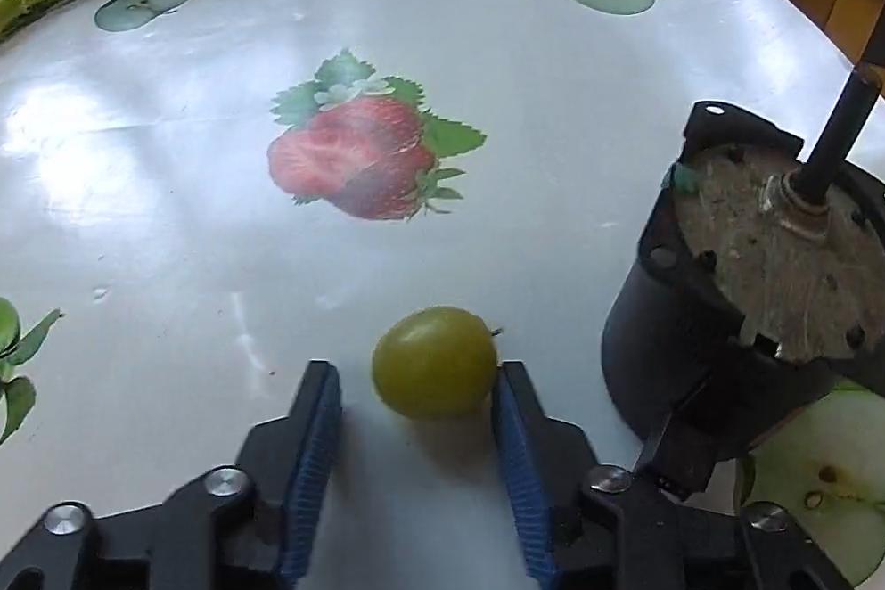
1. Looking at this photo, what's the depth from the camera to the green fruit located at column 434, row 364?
~114 mm
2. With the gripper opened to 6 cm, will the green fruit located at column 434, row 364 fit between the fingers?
yes
